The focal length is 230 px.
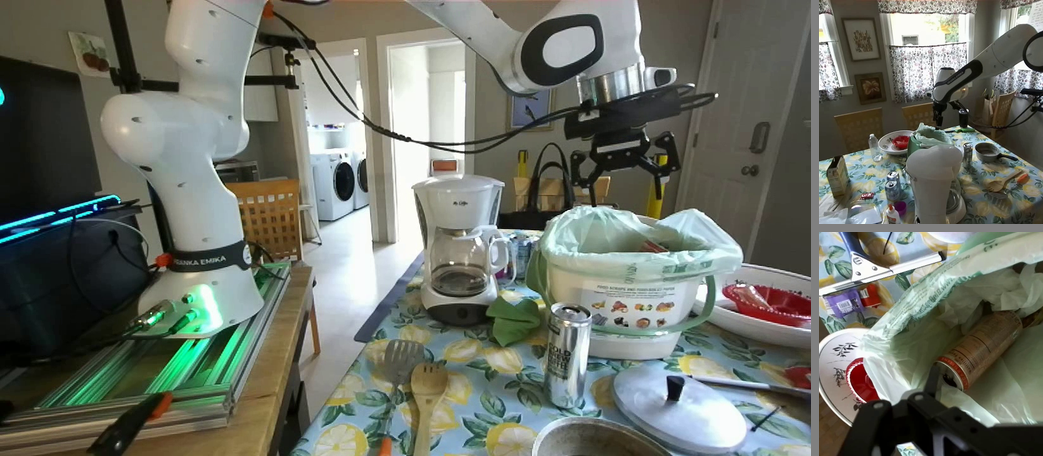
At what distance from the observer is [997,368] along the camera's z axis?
0.32 metres

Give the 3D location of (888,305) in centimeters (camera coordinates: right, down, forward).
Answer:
(-8.5, -7.9, 48.2)

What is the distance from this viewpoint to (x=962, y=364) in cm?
27.4

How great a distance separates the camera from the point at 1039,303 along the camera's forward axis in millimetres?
328

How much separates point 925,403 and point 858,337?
0.41m

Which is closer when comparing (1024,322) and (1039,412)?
(1039,412)

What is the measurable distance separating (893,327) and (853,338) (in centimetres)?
27.8

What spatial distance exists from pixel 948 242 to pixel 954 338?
6.18 inches

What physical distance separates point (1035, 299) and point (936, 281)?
177 mm

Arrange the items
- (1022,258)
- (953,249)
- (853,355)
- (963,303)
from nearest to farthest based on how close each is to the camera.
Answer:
1. (1022,258)
2. (963,303)
3. (953,249)
4. (853,355)

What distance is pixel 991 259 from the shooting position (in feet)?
0.61

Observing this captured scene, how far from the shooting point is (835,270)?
48.5cm

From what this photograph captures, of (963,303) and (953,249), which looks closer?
(963,303)

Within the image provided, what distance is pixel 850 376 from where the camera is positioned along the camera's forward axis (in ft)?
1.79

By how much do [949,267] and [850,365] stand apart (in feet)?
1.29

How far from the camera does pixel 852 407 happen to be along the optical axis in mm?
612

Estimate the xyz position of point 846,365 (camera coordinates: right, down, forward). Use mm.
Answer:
(-198, 52, 575)

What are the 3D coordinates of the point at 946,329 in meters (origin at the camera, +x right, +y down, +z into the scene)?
(0.026, -0.024, 0.373)

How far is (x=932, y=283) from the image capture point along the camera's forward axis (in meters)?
0.21

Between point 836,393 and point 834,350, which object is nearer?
point 834,350

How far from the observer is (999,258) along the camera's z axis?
0.18m

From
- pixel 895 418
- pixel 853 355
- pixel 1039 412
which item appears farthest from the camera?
pixel 853 355

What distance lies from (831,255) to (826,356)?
0.694 ft
